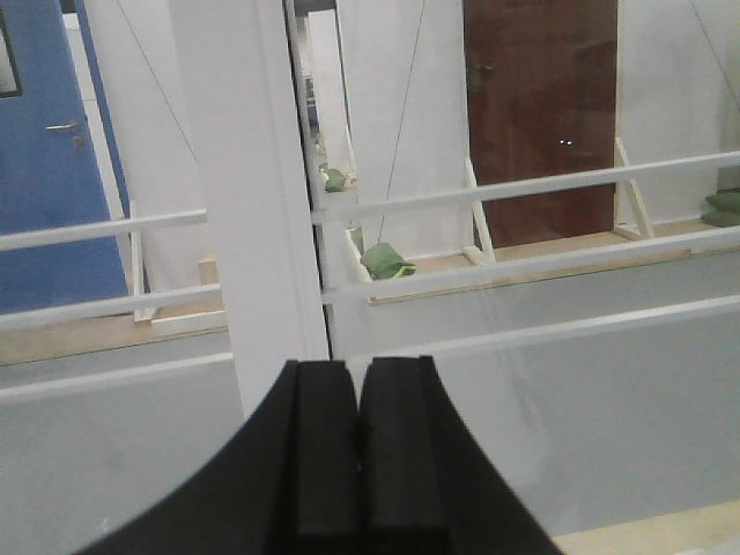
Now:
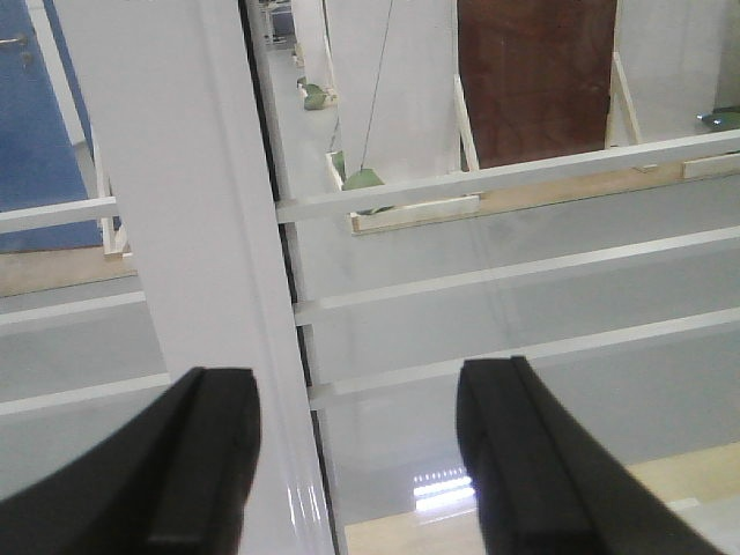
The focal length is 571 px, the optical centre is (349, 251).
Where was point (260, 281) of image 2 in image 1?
[300, 257]
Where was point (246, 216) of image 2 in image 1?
[291, 212]
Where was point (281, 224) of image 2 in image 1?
[314, 226]
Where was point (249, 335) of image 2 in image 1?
[290, 300]
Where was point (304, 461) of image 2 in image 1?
hidden
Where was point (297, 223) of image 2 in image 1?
[326, 223]
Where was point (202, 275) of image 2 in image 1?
[259, 251]
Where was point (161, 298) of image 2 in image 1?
[229, 268]
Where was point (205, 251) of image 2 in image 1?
[262, 234]
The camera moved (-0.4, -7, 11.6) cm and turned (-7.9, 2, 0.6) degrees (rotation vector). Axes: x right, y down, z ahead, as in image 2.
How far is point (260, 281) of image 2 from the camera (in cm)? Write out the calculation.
Same point in image 1: (300, 257)
Lens distortion: small
With the camera's turn undone = (300, 257) rotated by (7.9, -2, -0.6) degrees = (279, 178)
Shift in y = 178 - 281 = -103 px
Pixels from centre = 178 - 251 = -73 px
Depth = (focal length * move down - pixels from centre * move ahead) / shift = (571 * (-7) - (-73) * 11.6) / (-103) = (-3997 - (-846.8)) / (-103) = -3150.2 / (-103) = 30.6 cm
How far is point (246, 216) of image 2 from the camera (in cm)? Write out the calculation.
Same point in image 1: (291, 212)
Lens distortion: small
With the camera's turn undone = (291, 212) rotated by (7.9, -2, -0.6) degrees = (269, 132)
Shift in y = 132 - 216 = -84 px
Pixels from centre = 132 - 251 = -119 px
Depth = (focal length * move down - pixels from centre * move ahead) / shift = (571 * (-7) - (-119) * 11.6) / (-84) = (-3997 - (-1380.4)) / (-84) = -2616.6 / (-84) = 31.1 cm
